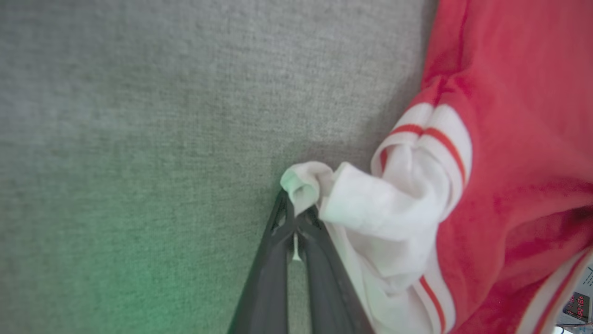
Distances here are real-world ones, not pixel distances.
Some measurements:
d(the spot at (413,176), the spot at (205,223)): 0.09 m.
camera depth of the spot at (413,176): 0.10 m.
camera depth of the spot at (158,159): 0.09 m.
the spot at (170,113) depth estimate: 0.09 m.
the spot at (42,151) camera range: 0.08 m.
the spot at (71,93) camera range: 0.08 m.
